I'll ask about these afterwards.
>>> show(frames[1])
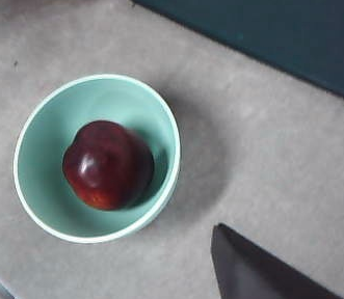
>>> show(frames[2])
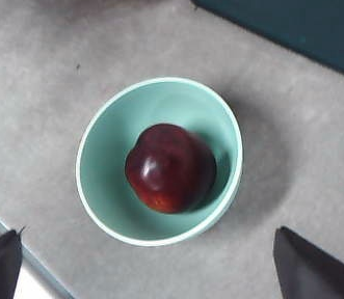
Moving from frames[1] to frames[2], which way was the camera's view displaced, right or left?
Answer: left
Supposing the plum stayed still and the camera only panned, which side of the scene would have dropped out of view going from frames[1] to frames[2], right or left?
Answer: right
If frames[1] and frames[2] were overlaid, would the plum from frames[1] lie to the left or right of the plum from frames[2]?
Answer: left
